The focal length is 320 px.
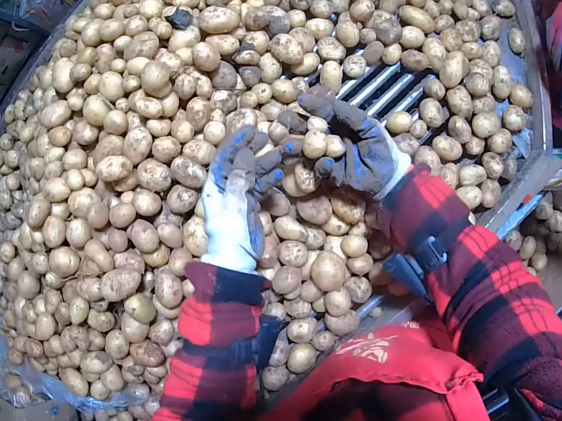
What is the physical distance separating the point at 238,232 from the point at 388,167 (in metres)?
0.198

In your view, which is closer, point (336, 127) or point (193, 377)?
point (193, 377)

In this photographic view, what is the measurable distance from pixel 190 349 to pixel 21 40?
2.210 m

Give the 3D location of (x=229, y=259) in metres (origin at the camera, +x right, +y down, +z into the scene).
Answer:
(-0.053, 0.052, 0.331)

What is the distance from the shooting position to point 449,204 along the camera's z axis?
34.7 cm

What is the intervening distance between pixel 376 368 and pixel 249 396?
18.5cm

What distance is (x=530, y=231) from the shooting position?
2.020 feet

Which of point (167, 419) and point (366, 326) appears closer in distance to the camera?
point (167, 419)

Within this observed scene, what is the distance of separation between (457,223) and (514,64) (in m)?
0.437

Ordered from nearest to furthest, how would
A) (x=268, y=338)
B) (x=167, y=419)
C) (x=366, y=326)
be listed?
1. (x=167, y=419)
2. (x=268, y=338)
3. (x=366, y=326)

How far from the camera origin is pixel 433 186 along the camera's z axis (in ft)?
1.159

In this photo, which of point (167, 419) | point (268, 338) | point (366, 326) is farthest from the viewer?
point (366, 326)

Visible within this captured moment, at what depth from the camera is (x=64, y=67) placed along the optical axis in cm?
39.4

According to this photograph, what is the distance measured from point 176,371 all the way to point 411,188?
35.2 centimetres

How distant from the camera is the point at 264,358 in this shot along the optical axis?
1.294ft

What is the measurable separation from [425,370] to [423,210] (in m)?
0.189

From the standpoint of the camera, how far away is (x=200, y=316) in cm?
31.4

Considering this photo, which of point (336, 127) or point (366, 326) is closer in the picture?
point (336, 127)

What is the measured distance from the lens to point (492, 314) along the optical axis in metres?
0.248

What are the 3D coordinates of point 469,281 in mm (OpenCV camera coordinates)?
(212, 75, 307)

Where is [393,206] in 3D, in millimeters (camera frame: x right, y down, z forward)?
(139, -6, 382)

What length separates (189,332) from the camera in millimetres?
320

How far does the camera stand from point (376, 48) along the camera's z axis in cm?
48.5
